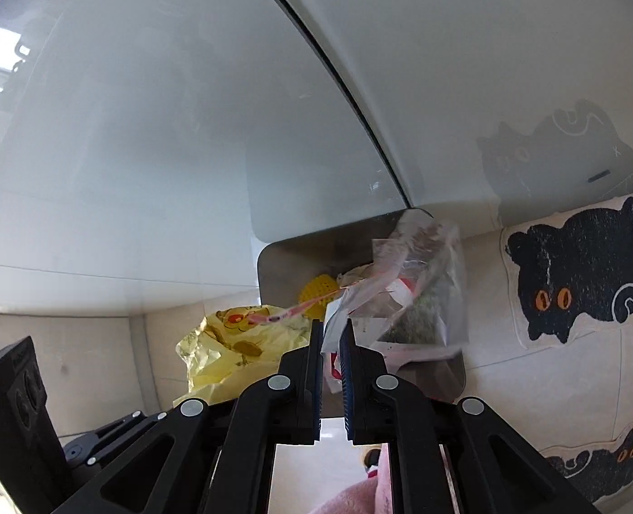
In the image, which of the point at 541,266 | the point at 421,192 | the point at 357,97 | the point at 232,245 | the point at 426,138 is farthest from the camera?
the point at 541,266

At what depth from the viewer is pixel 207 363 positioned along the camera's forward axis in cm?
14.8

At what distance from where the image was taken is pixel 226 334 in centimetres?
16.6

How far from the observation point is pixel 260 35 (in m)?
0.068

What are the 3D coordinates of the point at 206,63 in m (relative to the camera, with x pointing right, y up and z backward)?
(-0.039, 0.067, -0.074)

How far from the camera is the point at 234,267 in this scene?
399 mm

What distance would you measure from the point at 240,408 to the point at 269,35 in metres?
0.113

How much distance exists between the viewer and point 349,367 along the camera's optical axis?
89 millimetres

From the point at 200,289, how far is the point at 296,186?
47.4 centimetres

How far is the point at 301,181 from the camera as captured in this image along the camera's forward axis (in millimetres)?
178

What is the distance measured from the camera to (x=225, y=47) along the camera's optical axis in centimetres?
6.9

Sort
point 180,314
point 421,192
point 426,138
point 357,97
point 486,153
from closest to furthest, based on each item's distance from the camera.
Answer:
point 357,97
point 426,138
point 486,153
point 421,192
point 180,314

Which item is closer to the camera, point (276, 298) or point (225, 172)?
point (225, 172)

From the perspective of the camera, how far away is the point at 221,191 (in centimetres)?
17.0

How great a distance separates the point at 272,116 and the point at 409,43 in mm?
66

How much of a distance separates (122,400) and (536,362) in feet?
4.563

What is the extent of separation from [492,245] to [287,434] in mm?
602

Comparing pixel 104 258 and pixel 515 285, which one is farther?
pixel 515 285

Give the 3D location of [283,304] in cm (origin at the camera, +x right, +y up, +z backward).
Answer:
(-4.0, -5.7, -32.6)

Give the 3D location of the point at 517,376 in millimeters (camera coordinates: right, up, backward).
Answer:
(445, -267, -458)

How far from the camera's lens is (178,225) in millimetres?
209

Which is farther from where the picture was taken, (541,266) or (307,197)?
(541,266)

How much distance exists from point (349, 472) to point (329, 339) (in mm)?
738
